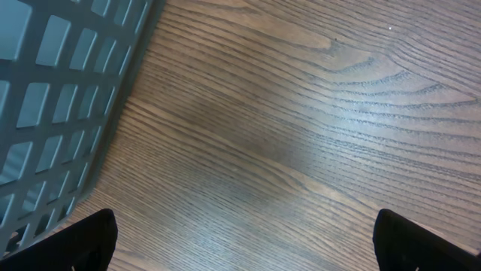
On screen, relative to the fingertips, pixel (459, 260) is lower.
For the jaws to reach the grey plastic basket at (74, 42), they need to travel 9.7 cm to the left, 5.9 cm up and 8.0 cm forward.
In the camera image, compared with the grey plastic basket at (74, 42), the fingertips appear lower.
